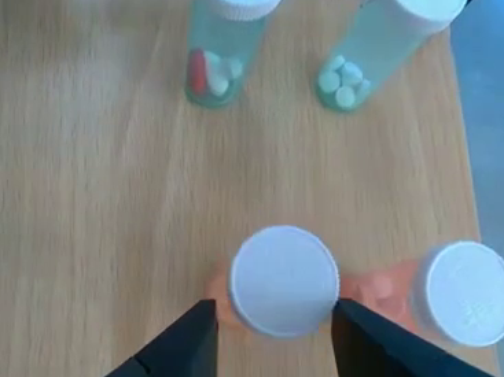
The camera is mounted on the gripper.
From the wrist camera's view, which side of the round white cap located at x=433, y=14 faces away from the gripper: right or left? right
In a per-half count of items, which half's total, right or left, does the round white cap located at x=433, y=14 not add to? left
